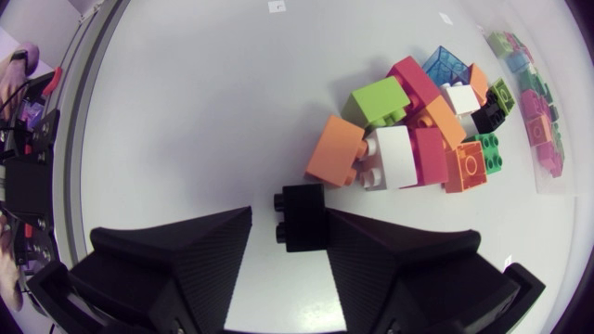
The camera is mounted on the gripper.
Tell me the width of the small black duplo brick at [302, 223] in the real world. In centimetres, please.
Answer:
2.0 centimetres
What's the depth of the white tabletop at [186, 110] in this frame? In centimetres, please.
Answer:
14.0 centimetres
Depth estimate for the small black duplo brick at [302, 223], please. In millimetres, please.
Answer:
93 millimetres
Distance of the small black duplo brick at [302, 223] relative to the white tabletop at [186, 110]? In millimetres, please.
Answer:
114 millimetres
